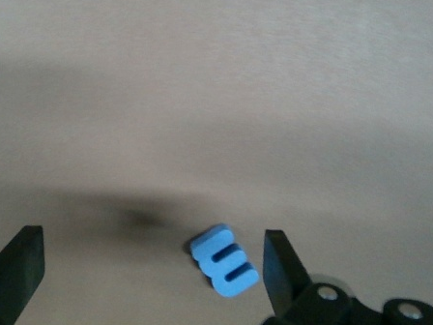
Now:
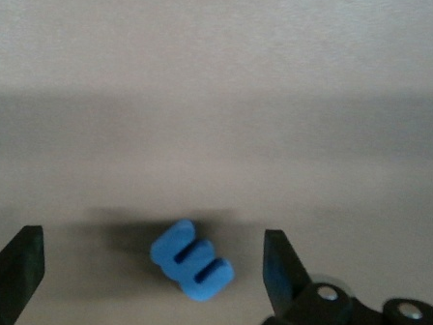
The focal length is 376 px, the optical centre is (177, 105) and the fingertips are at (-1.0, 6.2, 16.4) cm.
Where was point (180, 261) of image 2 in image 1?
[216, 261]
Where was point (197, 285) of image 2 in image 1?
[226, 283]
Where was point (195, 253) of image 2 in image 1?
[231, 256]
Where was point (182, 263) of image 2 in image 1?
[217, 262]
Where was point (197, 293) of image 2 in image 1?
[225, 290]
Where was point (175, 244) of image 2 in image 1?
[215, 246]
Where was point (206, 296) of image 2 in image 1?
[232, 293]
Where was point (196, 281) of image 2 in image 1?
[226, 280]
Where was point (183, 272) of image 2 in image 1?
[216, 270]
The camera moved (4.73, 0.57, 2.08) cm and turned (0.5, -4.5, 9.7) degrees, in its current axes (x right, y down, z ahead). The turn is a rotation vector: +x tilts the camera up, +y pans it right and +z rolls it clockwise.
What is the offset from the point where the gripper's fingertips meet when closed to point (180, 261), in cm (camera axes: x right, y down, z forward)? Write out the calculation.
Match in image 1: (216, 261)
Lens distortion: small
Corrected for the turn = (216, 261) rotated by (-0.5, 4.5, -9.7) degrees = (273, 256)
Shift in x = 273 - 180 = 93 px
Pixels from centre = 273 - 177 = 96 px
Depth = (focal length · move right - pixels from centre · move ahead) / shift = (376 · 4.73 - 96 · 2.08) / 93 = (1778.48 - 199.68) / 93 = 1578.8 / 93 = 17.0 cm
Right of the camera = (x - centre x) · depth / focal length = (180 - 177) · 17.0 / 376 = 0.1 cm
Down from the camera = (y - centre y) · depth / focal length = (261 - 105) · 17.0 / 376 = 7.1 cm
Offset = (right, down, depth) - fingertips = (0.1, 7.1, 17.0) - (-1.0, 6.2, 16.4) = (1.1, 0.9, 0.6) cm
Is that point where the fingertips would close? yes
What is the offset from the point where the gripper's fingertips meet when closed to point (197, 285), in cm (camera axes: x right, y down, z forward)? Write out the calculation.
Match in image 1: (226, 283)
Lens distortion: small
Corrected for the turn = (226, 283) rotated by (-0.5, 4.5, -9.7) degrees = (287, 276)
Shift in x = 287 - 197 = 90 px
Pixels from centre = 287 - 177 = 110 px
Depth = (focal length · move right - pixels from centre · move ahead) / shift = (376 · 4.73 - 110 · 2.08) / 90 = (1778.48 - 228.8) / 90 = 1549.68 / 90 = 17.2 cm
Right of the camera = (x - centre x) · depth / focal length = (197 - 177) · 17.2 / 376 = 0.9 cm
Down from the camera = (y - centre y) · depth / focal length = (285 - 105) · 17.2 / 376 = 8.2 cm
Offset = (right, down, depth) - fingertips = (0.9, 8.2, 17.2) - (-1.0, 6.2, 16.4) = (1.9, 2.0, 0.8) cm
Is that point where the fingertips would close? no
